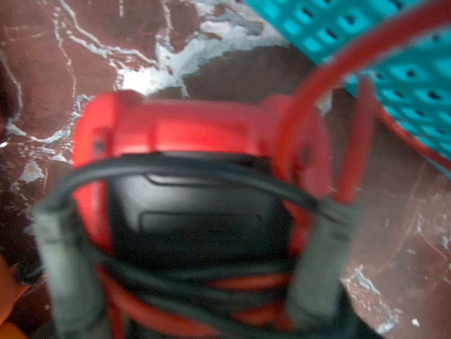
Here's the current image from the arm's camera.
Question: I want to know the distance between the gripper fingertips and the teal basket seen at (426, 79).
A) 29.9 centimeters B) 6.4 centimeters C) 17.9 centimeters D) 10.7 centimeters
Answer: D)

